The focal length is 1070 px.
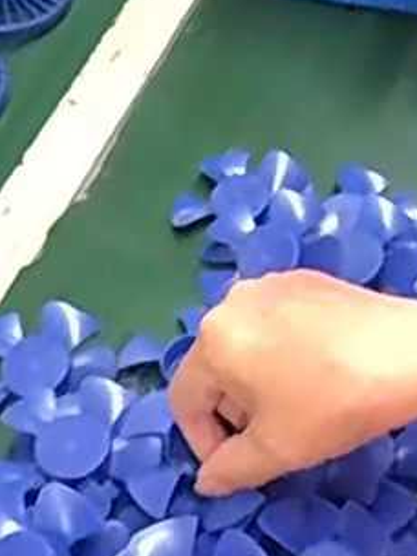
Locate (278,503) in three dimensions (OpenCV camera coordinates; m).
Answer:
(0.028, 0.091, 0.428)

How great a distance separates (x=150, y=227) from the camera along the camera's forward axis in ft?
1.881

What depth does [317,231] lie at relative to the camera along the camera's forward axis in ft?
1.745

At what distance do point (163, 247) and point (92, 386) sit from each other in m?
0.109

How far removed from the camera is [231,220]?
21.38 inches

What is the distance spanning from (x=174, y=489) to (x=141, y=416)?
0.039 meters

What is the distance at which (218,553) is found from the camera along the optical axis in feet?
1.392

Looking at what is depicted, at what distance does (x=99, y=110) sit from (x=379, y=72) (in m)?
0.162

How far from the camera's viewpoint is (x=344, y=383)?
37.3 cm

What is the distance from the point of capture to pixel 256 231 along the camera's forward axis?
21.16 inches

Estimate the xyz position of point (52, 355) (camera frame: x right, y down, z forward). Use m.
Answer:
(-0.074, 0.037, 0.515)

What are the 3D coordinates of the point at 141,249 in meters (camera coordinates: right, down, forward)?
(-0.035, -0.015, 0.568)

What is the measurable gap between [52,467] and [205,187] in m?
0.192

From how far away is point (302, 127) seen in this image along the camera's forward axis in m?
0.598

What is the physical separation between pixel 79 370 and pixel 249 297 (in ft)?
0.451

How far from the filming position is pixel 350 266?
0.524 meters

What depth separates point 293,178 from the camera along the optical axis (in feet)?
1.851
